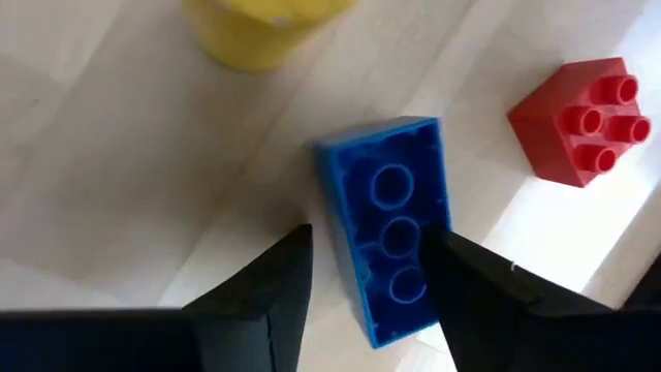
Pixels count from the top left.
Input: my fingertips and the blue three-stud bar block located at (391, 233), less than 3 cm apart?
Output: Yes
